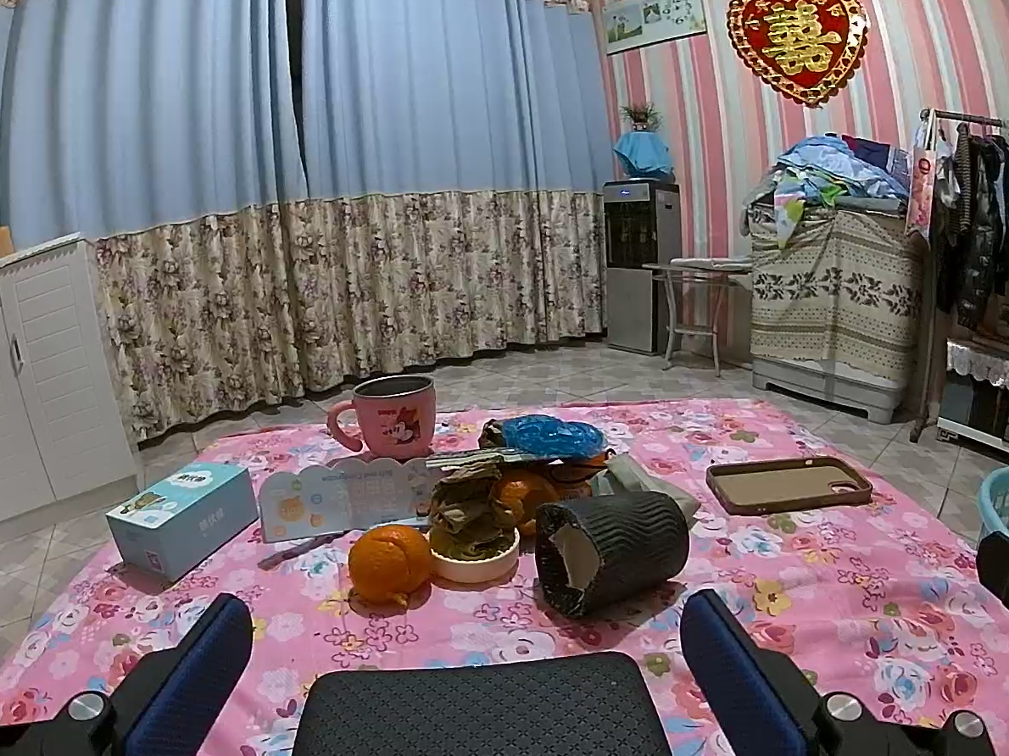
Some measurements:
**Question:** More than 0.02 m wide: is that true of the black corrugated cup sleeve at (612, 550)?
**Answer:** yes

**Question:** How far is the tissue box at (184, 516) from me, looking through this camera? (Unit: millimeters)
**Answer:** 340

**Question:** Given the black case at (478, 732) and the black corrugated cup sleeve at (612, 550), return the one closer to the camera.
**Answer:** black case

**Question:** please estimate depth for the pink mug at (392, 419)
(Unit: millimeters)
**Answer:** 477

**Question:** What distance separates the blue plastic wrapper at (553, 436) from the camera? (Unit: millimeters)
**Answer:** 365

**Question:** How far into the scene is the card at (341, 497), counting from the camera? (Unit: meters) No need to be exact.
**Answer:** 0.39

